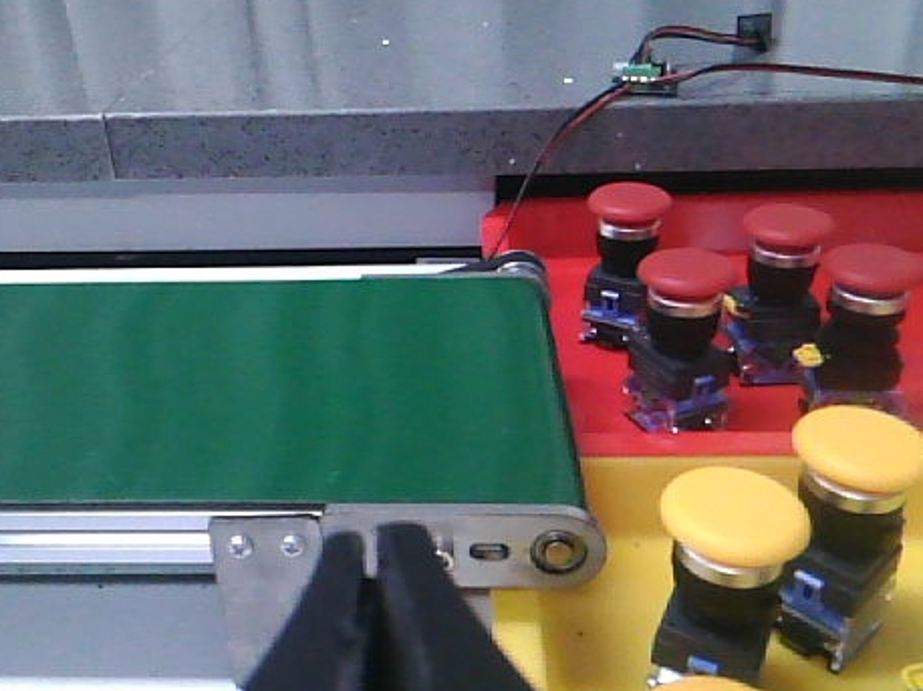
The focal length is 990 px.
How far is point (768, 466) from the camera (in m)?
0.363
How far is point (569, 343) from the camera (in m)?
0.499
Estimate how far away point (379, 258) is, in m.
0.608
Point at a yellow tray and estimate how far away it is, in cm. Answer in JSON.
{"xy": [581, 641], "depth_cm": 33.0}
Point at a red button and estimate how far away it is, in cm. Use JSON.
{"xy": [625, 202], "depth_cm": 45.7}
